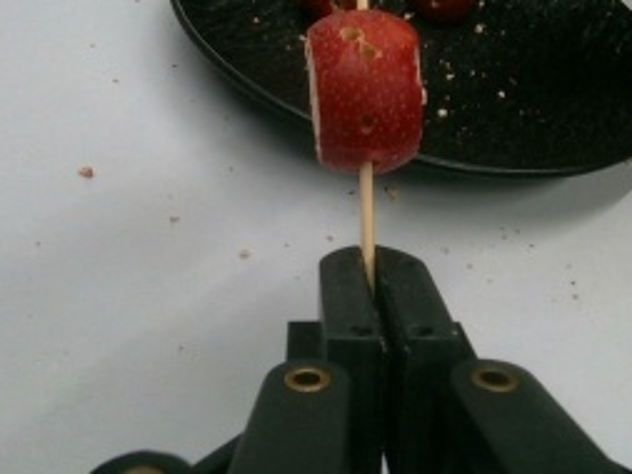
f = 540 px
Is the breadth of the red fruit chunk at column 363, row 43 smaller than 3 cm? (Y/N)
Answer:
Y
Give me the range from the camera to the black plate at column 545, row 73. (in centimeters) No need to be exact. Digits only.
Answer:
23
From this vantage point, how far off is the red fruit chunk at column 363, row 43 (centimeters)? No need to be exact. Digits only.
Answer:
8
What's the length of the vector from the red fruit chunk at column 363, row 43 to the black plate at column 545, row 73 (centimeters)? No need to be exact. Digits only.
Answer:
18
